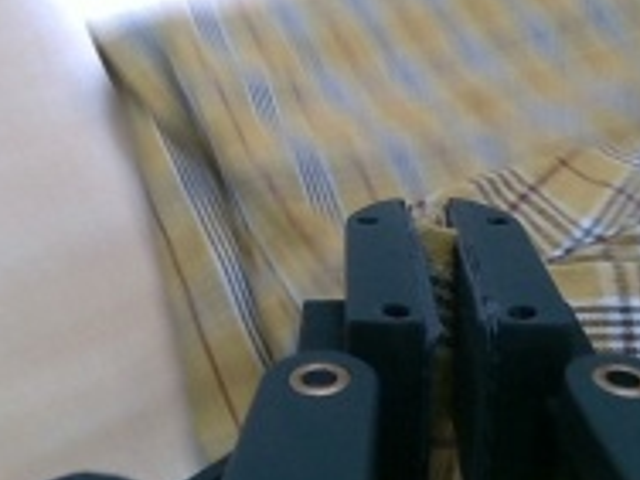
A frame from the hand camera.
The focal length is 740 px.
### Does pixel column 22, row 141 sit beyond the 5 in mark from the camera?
Yes.

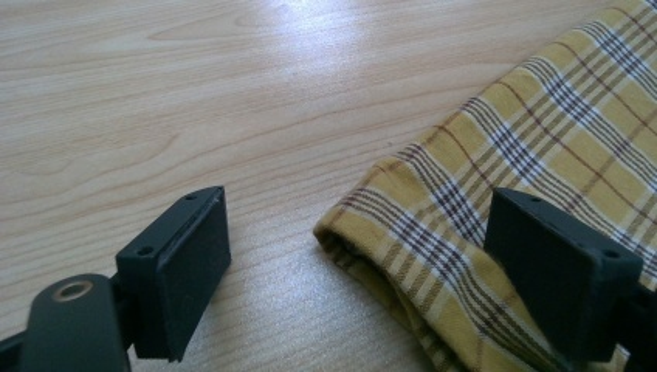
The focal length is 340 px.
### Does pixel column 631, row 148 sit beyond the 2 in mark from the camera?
Yes.

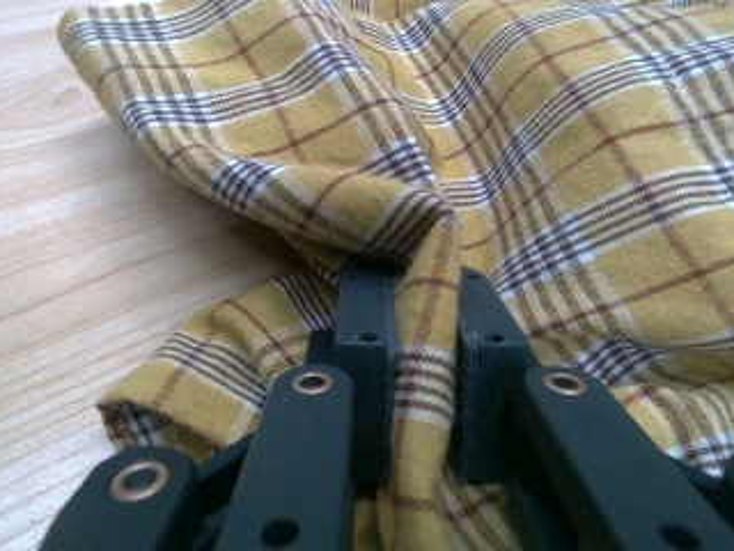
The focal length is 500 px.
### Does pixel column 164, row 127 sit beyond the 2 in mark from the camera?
Yes.

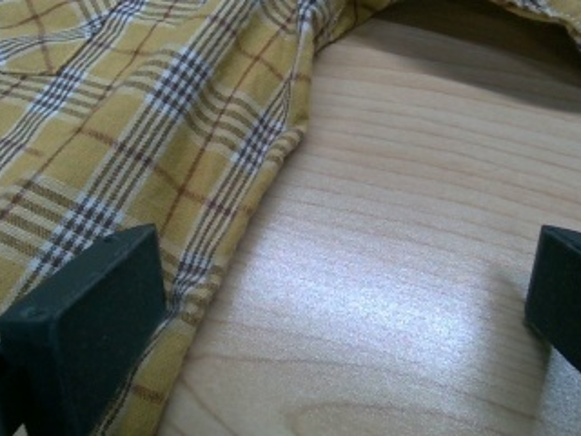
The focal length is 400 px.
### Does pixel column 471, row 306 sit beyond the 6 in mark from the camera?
No.

